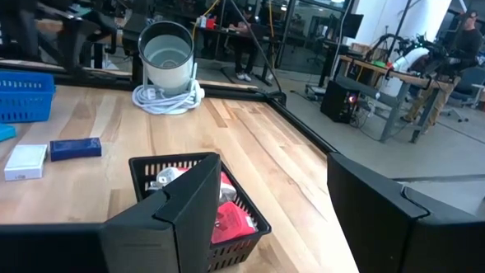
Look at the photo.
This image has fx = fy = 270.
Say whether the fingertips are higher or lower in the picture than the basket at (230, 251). higher
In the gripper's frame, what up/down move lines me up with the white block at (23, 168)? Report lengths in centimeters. 10.7 cm down
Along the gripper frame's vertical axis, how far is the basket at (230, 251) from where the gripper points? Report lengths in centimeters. 14.6 cm down
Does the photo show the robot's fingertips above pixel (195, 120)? no
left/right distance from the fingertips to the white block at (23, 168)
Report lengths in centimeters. 29.1 cm to the left
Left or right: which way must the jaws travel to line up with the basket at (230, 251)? left
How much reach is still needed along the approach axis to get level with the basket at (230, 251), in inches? 3.9 in
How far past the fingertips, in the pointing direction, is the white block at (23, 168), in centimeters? 18.6 cm
